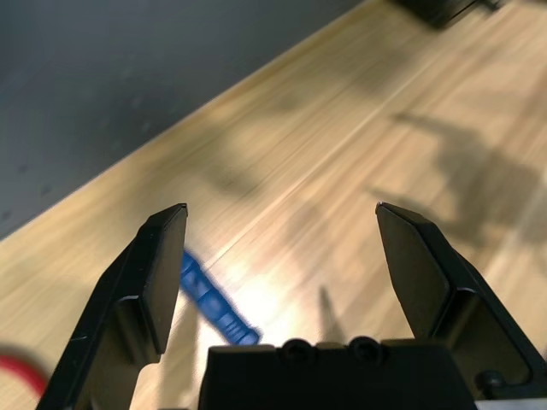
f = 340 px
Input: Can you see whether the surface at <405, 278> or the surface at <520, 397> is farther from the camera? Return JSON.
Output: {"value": "surface at <405, 278>"}
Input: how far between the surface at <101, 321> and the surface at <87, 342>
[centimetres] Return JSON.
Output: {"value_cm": 0.5}
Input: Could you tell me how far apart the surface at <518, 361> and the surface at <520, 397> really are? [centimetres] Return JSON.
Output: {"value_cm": 0.9}
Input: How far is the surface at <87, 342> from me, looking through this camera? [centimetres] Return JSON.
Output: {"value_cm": 6.5}
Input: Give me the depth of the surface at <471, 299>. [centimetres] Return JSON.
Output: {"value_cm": 7.9}
